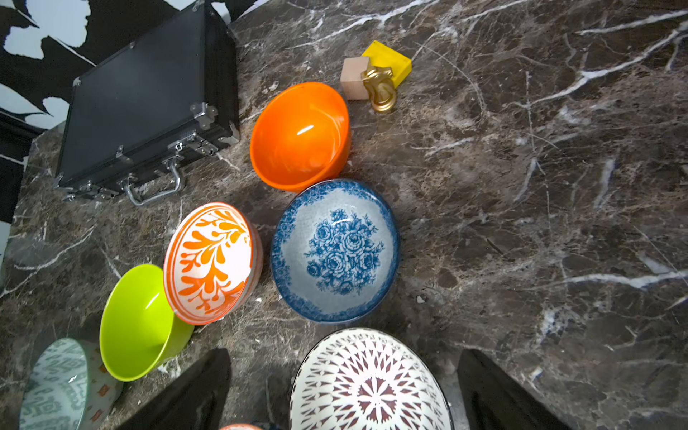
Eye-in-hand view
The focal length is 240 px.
### How far must I translate sideways so my jaws align with the plain orange bowl @ (302, 133)? Roughly is fine. Spell it out.
left: five centimetres

### Gripper aimed at the blue-floral bowl @ (335, 240), within 3 centimetres?
no

### How far ahead along the tool axis is the tan block from the TCP? Roughly is fine. Spell it out.
twenty-six centimetres

### How much approach distance remains between the fingertips and the blue-floral bowl @ (335, 240)? Roughly is fine. Spell it out.
sixteen centimetres

